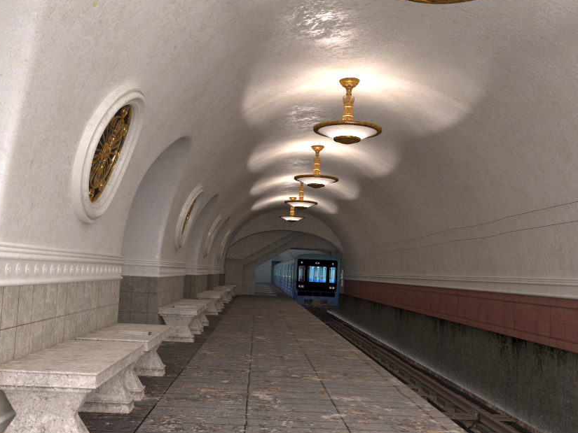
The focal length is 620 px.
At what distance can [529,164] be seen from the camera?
334 inches

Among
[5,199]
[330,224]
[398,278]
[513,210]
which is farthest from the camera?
[330,224]

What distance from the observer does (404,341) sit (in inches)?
681

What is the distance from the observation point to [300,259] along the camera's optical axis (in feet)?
96.3

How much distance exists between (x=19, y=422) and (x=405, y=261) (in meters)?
14.4

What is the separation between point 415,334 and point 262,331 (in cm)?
579

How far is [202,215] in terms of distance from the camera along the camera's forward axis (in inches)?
598

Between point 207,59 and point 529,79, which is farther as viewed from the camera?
point 529,79

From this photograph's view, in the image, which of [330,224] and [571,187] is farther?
[330,224]

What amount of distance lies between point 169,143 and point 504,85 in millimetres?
4103

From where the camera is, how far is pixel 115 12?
407 cm

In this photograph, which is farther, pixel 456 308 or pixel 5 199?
pixel 456 308

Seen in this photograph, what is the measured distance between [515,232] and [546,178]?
168 centimetres

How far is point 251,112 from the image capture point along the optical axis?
31.5 feet

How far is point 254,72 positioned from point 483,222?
5320 mm

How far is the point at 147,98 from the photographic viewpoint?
224 inches

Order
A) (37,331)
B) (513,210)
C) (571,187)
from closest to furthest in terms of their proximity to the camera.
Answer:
(37,331) → (571,187) → (513,210)

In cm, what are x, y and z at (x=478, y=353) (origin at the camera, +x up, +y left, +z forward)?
(-255, -353, 1158)

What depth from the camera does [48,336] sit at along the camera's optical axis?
4498 millimetres

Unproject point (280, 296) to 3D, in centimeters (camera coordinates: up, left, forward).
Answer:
(-388, 41, 3015)

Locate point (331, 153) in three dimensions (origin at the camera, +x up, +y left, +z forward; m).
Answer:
(1.49, -1.01, 14.69)

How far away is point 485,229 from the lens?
35.7ft

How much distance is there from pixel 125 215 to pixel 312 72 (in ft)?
11.5
